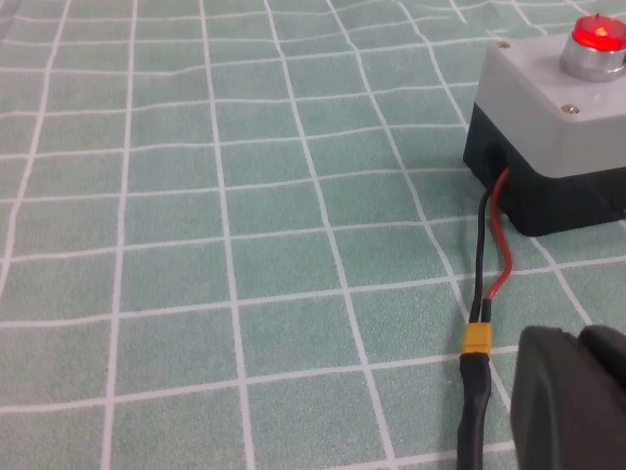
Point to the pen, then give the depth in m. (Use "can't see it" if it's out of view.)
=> can't see it
Is point <149, 10> nearer the camera than point <351, 464>, or is it the reverse?
=> point <351, 464>
Need depth of the lit button at <598, 38> from the camera. I need it in m. Number only. (Use "can't see it" if it's out of view.)
=> 0.283
distance point <495, 65> and the yellow connector at <476, 341>
I need it in m. Number only. (Use "can't see it" if it's out of view.)
=> 0.133
What's the camera depth reading for point <259, 136>? I need it in m. Number only.
=> 0.368
